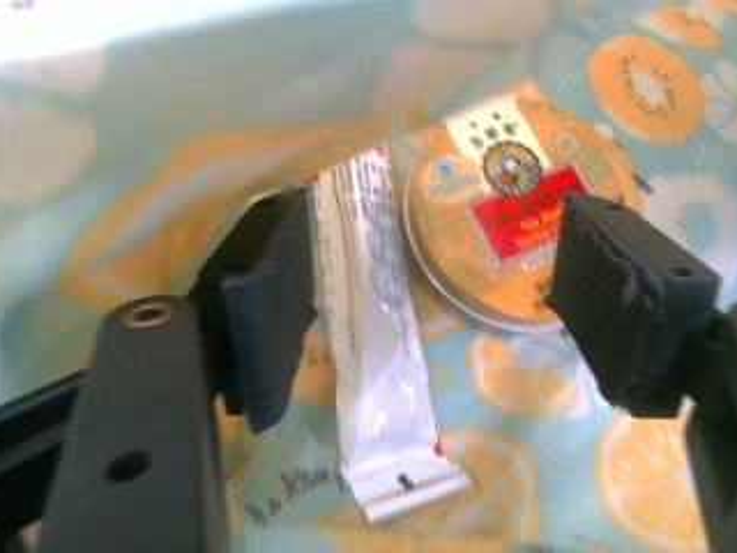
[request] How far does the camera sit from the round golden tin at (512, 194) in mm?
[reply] 141
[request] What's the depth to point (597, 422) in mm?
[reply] 149
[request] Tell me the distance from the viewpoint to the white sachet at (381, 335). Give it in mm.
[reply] 132
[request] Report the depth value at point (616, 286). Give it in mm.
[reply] 84
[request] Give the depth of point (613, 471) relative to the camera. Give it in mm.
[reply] 145
